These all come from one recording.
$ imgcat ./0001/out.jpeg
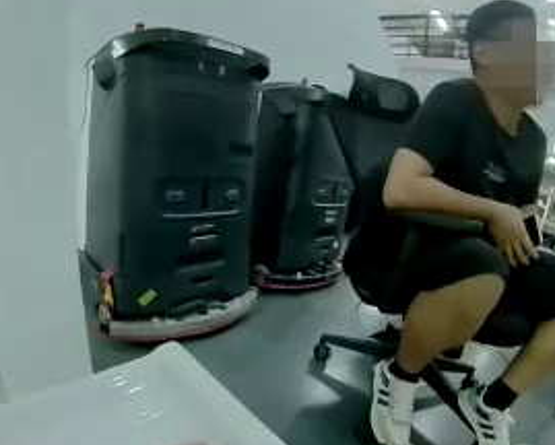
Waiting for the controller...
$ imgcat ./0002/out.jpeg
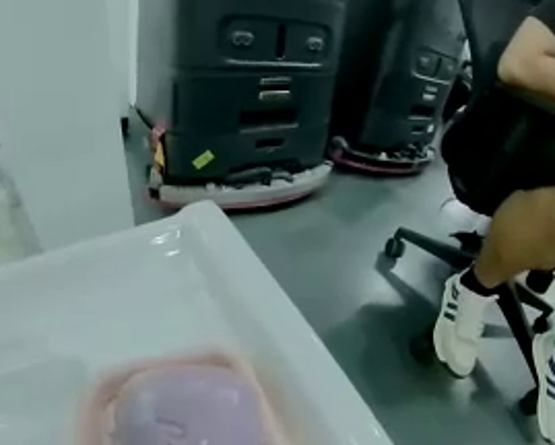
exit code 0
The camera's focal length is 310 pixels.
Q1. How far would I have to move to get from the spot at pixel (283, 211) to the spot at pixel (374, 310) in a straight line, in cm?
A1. 47.9

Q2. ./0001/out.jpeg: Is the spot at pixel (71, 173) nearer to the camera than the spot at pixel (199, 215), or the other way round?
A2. spot at pixel (71, 173)

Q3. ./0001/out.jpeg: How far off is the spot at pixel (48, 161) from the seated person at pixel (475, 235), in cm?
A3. 90.6

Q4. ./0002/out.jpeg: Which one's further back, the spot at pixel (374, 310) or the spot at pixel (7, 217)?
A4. spot at pixel (7, 217)

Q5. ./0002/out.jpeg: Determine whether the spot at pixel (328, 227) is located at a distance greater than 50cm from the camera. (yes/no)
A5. Yes

